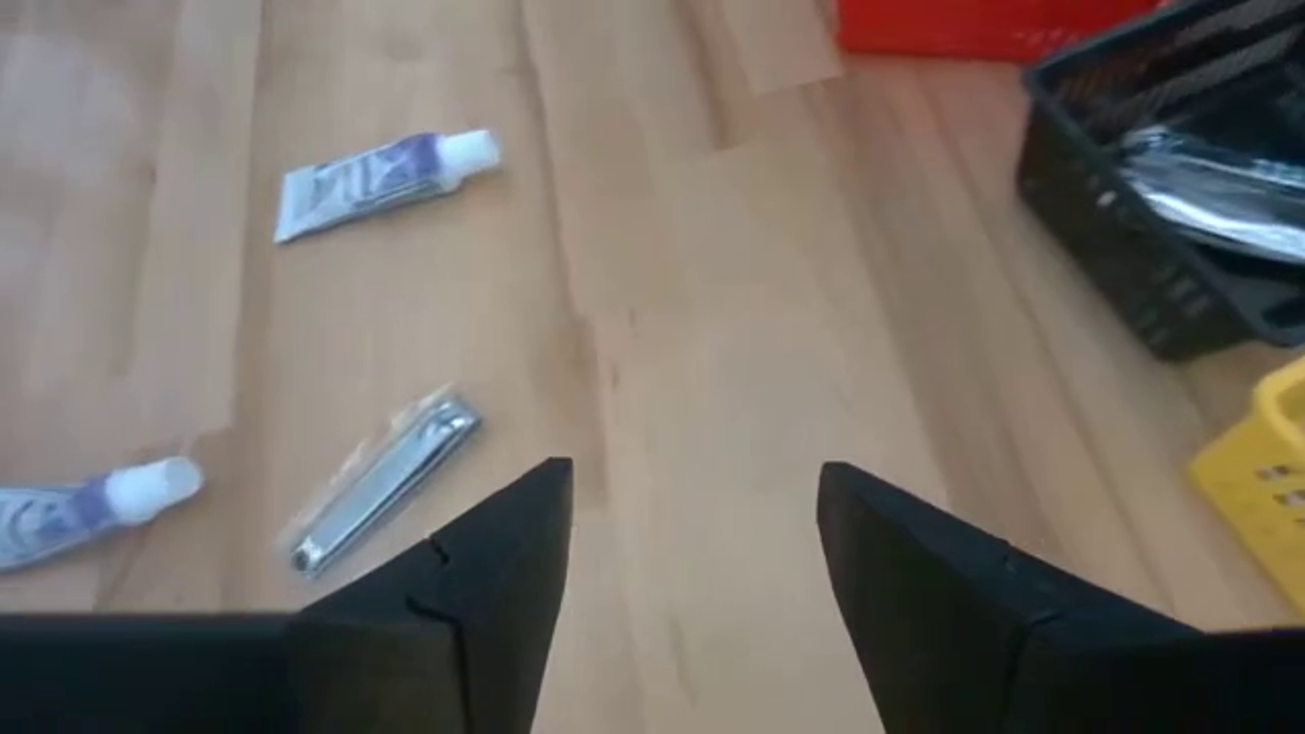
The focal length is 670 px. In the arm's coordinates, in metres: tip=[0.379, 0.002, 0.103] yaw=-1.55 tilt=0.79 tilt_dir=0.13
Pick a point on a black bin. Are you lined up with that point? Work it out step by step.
Black bin: pixel (1193, 70)
Going straight down, the gripper lands at: (722, 575)
Offset right in the image ≈ 0.184 m
Offset up in the image ≈ 0.175 m
Image right, in the arm's axes = (cos(yaw), sin(yaw)) = (cos(-1.55), sin(-1.55)) = (0.021, -1.000)
Image up, in the arm's axes = (-sin(yaw), cos(yaw)) = (1.000, 0.021)
Move = offset right * image right + offset up * image up = 0.184 * (0.021, -1.000) + 0.175 * (1.000, 0.021) = (0.179, -0.180) m
Target = tip + move = (0.379, 0.002) + (0.179, -0.180) = (0.558, -0.178) m
Length of the move = sqrt(0.179^2 + (-0.180)^2) = 0.254 m
Lined up (within 0.02 m)? 0.254 >= 0.02, so no
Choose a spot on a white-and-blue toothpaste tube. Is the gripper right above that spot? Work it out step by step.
White-and-blue toothpaste tube: pixel (414, 170)
Going straight down, the gripper lands at: (722, 575)
Offset right in the image ≈ -0.119 m
Offset up in the image ≈ 0.161 m
Image right, in the arm's axes = (cos(yaw), sin(yaw)) = (cos(-1.55), sin(-1.55)) = (0.021, -1.000)
Image up, in the arm's axes = (-sin(yaw), cos(yaw)) = (1.000, 0.021)
Move = offset right * image right + offset up * image up = -0.119 * (0.021, -1.000) + 0.161 * (1.000, 0.021) = (0.159, 0.122) m
Target = tip + move = (0.379, 0.002) + (0.159, 0.122) = (0.538, 0.124) m
Length of the move = sqrt(0.159^2 + 0.122^2) = 0.200 m
Lined up (within 0.02 m)? 0.200 >= 0.02, so no
